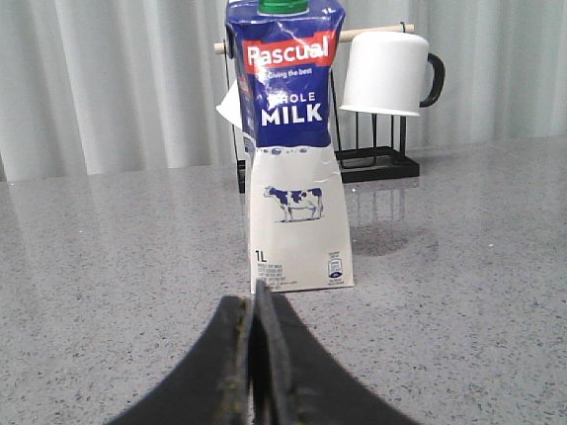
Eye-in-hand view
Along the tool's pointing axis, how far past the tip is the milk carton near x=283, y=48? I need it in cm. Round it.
21 centimeters more.
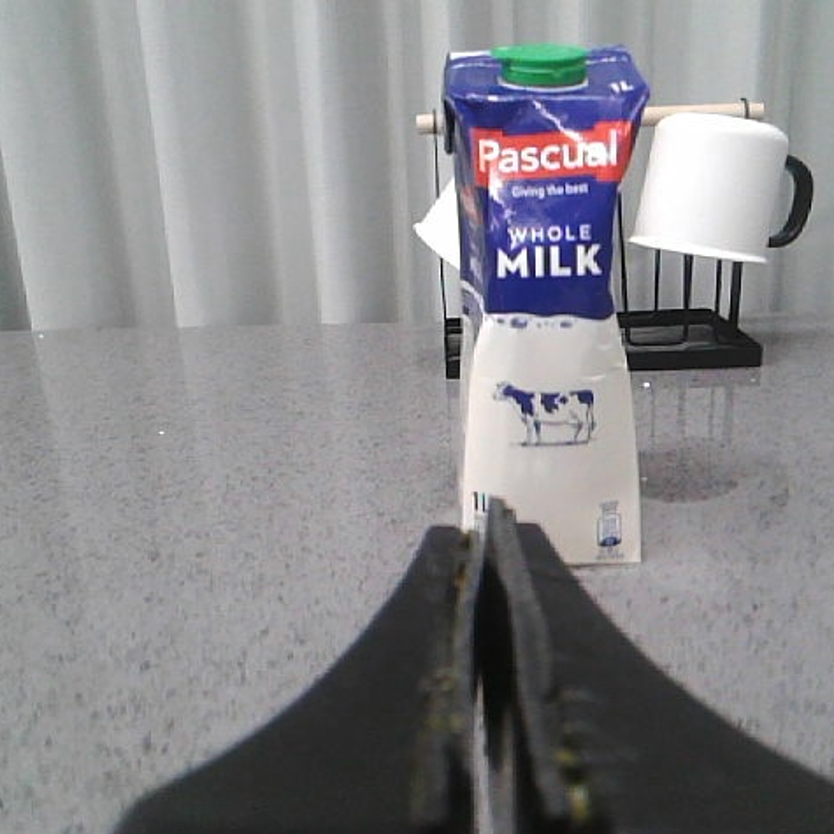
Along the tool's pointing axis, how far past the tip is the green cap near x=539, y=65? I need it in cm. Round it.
23 centimeters more.
